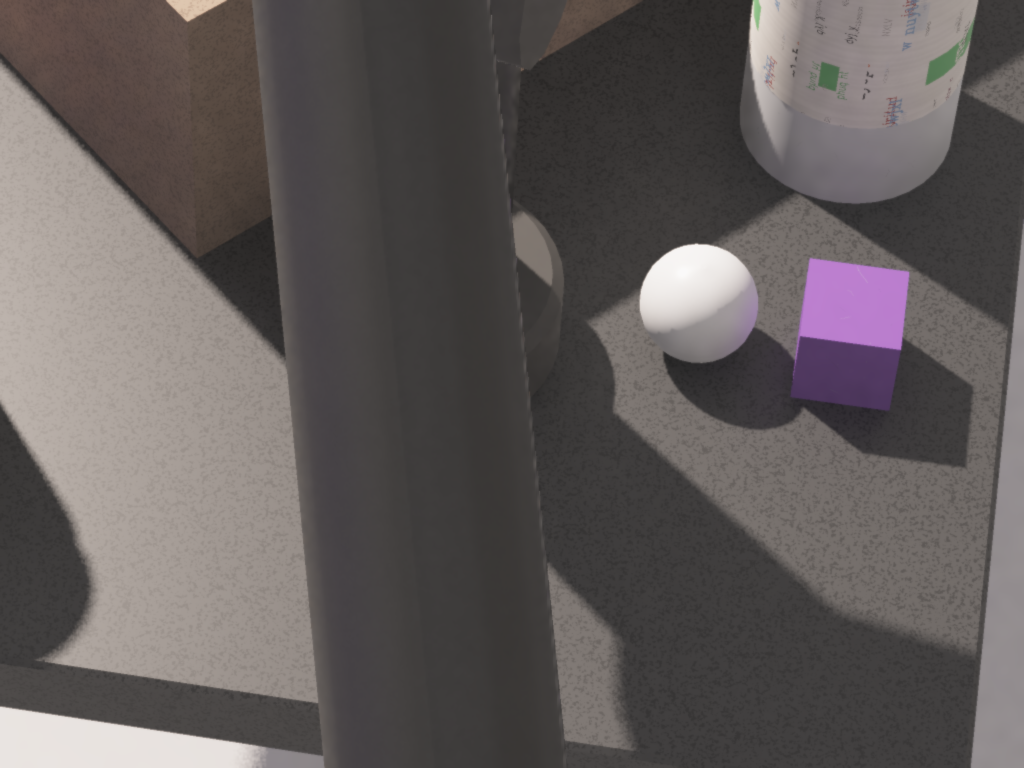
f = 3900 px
Along the camera's viewing axis, the block at x=850, y=334 is 1.3 m out.
As far as I can tell, the surface at x=861, y=39 is 1.3 m from the camera.
A straight line from the surface at x=159, y=511 to the surface at x=968, y=35 would be 0.3 m long.
